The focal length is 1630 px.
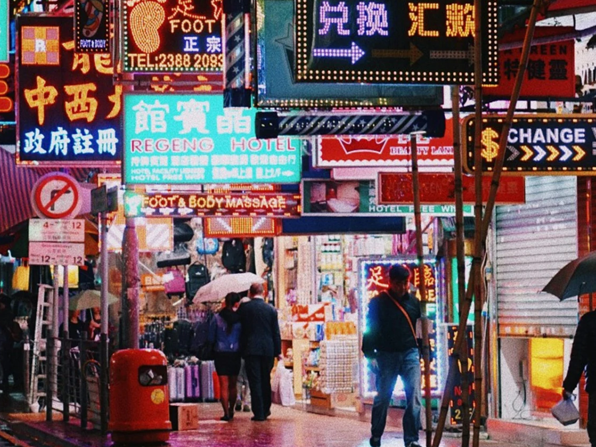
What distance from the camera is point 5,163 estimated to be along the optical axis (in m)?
32.2

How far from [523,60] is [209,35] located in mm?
7376

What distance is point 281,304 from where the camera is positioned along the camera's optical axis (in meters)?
28.4

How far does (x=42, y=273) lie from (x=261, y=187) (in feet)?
76.1

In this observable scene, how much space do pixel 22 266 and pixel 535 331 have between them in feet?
83.0

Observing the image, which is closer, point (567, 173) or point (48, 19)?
point (567, 173)

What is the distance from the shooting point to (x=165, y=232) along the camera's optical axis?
2611 centimetres

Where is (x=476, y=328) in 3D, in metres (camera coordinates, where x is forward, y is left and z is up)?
(14.38, -1.55, -0.92)

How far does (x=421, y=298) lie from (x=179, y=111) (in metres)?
7.26

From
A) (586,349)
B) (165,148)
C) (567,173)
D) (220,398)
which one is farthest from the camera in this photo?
(220,398)

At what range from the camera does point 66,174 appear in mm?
23746

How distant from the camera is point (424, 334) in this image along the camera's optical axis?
15310 millimetres

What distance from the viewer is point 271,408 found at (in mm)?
25690

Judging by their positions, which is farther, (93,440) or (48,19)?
(48,19)

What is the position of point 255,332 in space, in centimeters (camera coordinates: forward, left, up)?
(2336, 60, -156)

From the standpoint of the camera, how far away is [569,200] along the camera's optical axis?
794 inches

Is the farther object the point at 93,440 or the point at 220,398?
the point at 220,398

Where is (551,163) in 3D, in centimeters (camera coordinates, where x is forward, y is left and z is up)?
(1674, -255, 61)

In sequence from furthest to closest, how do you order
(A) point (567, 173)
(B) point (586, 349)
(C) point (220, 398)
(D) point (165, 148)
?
(C) point (220, 398), (D) point (165, 148), (A) point (567, 173), (B) point (586, 349)

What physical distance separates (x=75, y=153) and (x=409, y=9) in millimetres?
11601

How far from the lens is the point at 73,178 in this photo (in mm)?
23707

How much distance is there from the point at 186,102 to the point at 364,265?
374cm

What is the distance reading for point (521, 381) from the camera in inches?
856
